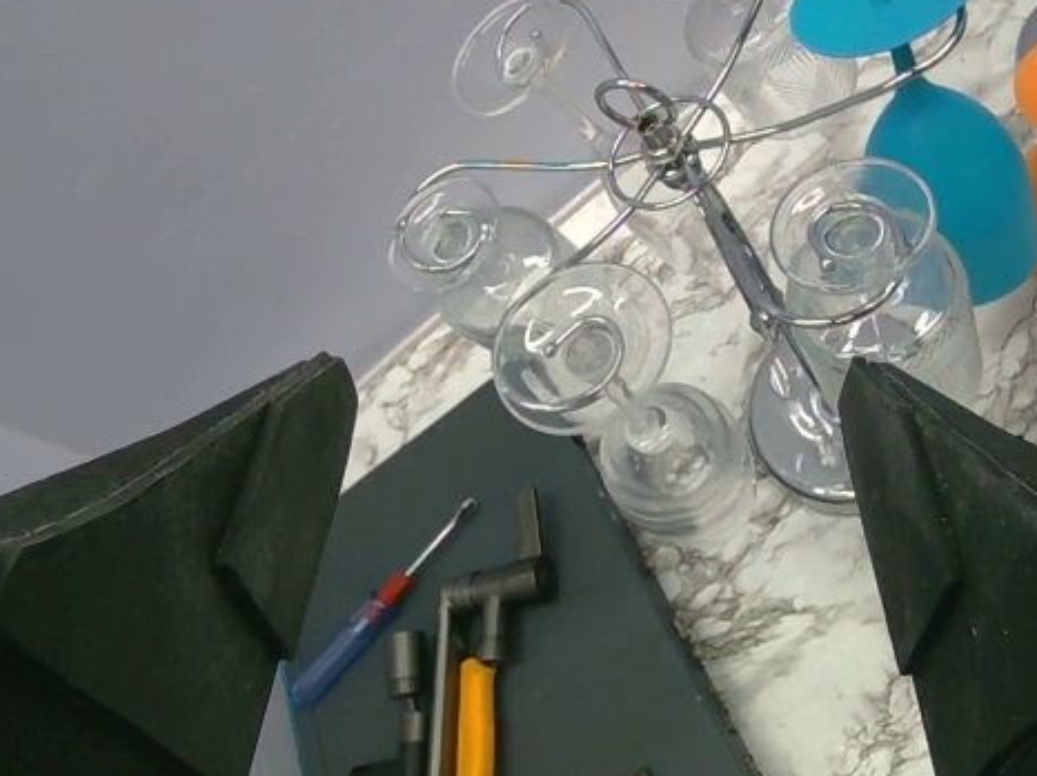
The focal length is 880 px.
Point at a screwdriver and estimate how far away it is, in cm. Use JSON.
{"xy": [377, 612], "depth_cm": 63.8}
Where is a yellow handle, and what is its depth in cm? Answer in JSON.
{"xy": [477, 679], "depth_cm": 57.5}
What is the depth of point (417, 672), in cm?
59.0
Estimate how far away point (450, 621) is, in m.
0.602
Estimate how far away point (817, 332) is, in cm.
30.8
